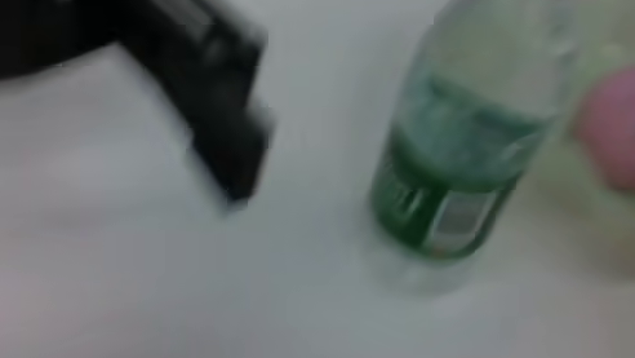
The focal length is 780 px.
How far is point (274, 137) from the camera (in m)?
0.401
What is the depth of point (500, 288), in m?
0.371
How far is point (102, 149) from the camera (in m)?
0.373
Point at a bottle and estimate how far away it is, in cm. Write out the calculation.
Location: (478, 107)
Edge pixels: (430, 30), (559, 105)
Size in the image = sqrt((559 - 430)^2 + (105 - 30)^2) = 149 px
Physical size ≈ 5.6 cm
Depth = focal length * physical size / size in the image = 780 * 5.6 / 149 = 29.3 cm
